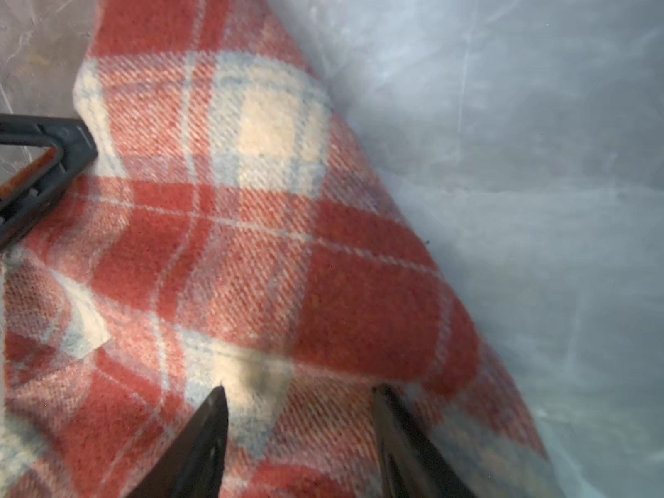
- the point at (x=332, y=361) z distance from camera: 0.096 meters
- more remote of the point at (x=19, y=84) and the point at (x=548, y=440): The point at (x=19, y=84)
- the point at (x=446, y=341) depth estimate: 0.091 meters
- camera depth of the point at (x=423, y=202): 0.104 meters
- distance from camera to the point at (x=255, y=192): 0.095 meters
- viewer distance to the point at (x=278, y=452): 0.101 meters
